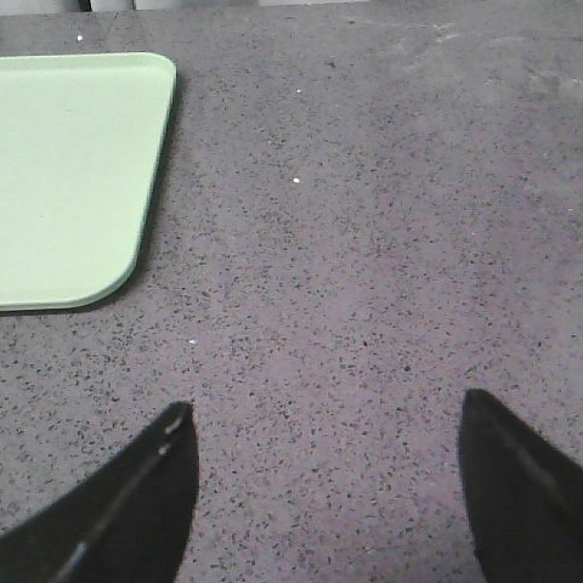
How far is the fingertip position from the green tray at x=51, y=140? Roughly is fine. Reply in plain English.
From the end effector fingertips to the green tray at x=51, y=140 it is 0.41 m.
